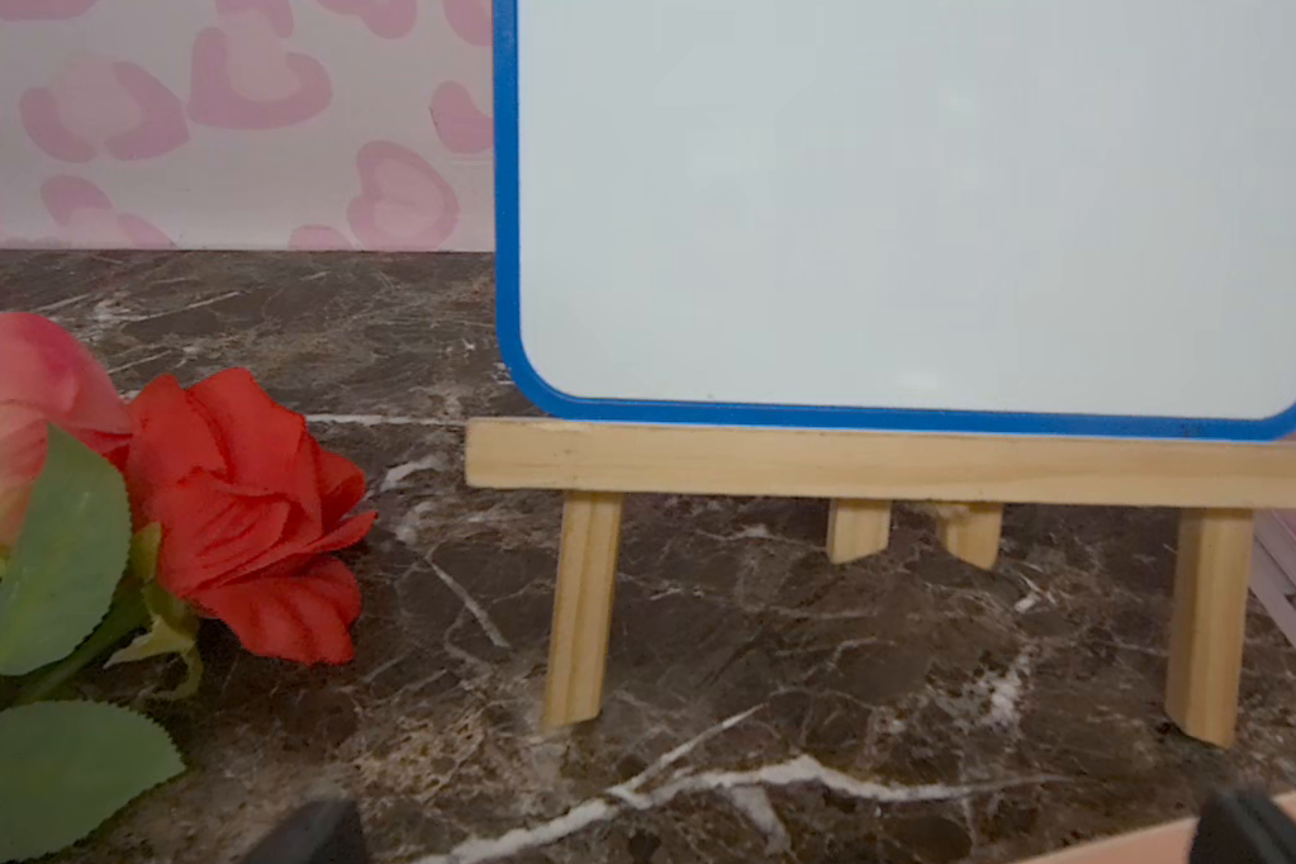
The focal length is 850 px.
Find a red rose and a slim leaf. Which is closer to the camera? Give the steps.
Red rose: pixel (247, 495), depth ≈ 23.4 cm
Slim leaf: pixel (28, 775), depth ≈ 19.9 cm
Comparison: 19.9 < 23.4
Closer: slim leaf
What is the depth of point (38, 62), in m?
0.42
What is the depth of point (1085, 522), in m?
0.32
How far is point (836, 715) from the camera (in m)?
0.24
